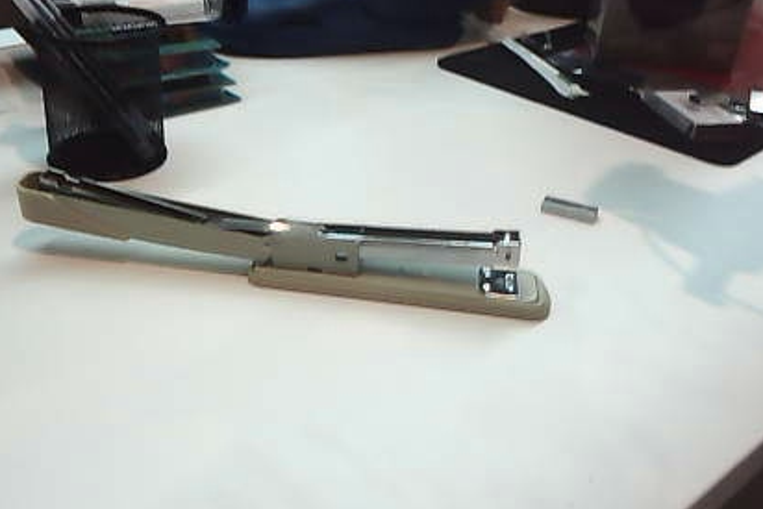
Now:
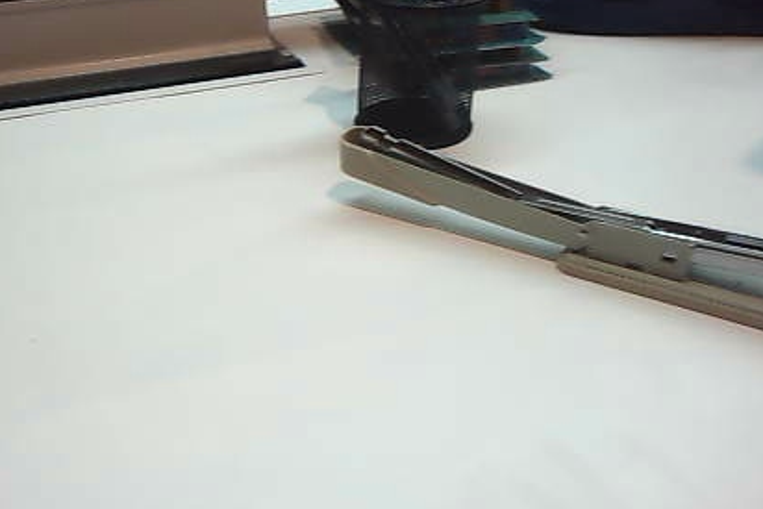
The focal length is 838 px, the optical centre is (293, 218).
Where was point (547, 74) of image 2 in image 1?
[236, 98]
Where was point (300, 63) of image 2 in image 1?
out of view
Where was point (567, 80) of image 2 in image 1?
[255, 102]
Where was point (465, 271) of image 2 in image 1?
[162, 297]
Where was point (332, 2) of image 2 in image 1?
[18, 38]
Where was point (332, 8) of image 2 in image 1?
[20, 43]
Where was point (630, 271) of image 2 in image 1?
[313, 274]
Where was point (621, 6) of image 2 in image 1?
[299, 30]
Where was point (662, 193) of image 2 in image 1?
[340, 199]
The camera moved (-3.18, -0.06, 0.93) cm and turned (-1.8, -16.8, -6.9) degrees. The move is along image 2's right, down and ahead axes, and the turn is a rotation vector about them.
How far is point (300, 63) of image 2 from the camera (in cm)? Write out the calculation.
Same point in image 1: out of view, so can't triangulate
Depth by eye ≈ 70.8 cm
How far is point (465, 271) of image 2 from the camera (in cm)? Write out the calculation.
Same point in image 1: (162, 297)
Lens distortion: small
Without the rotation = (162, 297) rotated by (1.8, 16.8, 6.9) degrees = (402, 269)
Disparity in x = 402 - 465 = -63 px
Pixels from centre = 402 - 293 = 109 px
Depth = (focal length · move right - pixels from centre · move ahead) / disparity = (838 · (-3.18) - 109 · 0.93) / (-63) = (-2664.84 - 101.37) / (-63) = -2766.21 / (-63) = 43.9 cm
